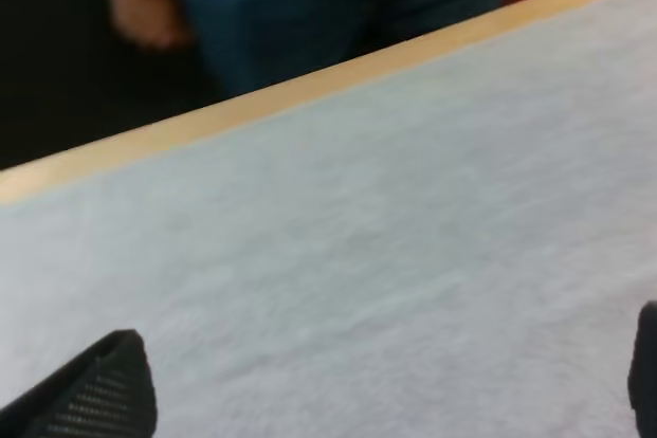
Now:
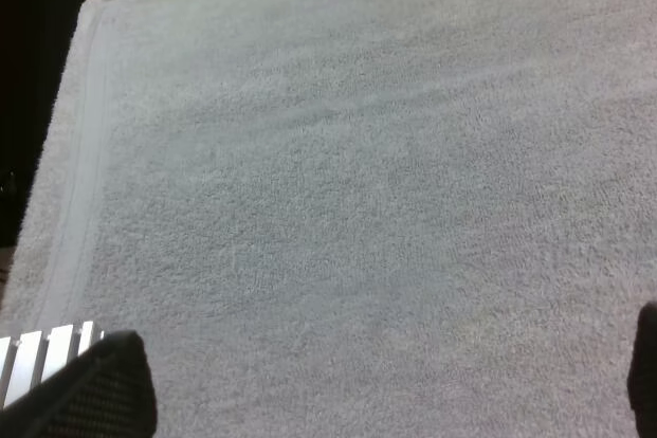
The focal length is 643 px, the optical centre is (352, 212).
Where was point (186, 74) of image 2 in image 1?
[86, 322]
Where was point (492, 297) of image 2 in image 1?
out of view
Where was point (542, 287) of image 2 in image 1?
out of view
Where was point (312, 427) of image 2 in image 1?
out of view
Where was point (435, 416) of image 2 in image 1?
out of view
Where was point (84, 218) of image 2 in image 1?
out of view
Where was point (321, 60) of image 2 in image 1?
[237, 293]
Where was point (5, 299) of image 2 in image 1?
out of view
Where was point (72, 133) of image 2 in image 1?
out of view
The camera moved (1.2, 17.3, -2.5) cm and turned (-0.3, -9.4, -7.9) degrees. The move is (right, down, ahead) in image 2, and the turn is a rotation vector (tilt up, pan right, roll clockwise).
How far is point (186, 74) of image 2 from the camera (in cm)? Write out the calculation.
Match in image 1: (86, 322)
Lens distortion: small
With the camera's turn undone = (86, 322) rotated by (0.3, 9.4, 7.9) degrees = (191, 284)
Shift in y = 284 - 74 = 210 px
Pixels from centre = 284 - 212 = 72 px
Depth = (focal length · move down - pixels from centre · move ahead) / shift = (643 · 17.3 - 72 · (-2.5)) / 210 = (11123.9 - (-180)) / 210 = 11303.9 / 210 = 53.8 cm
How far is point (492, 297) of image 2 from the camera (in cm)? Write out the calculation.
Match in image 1: out of view, so can't triangulate
Depth ≈ 35.0 cm
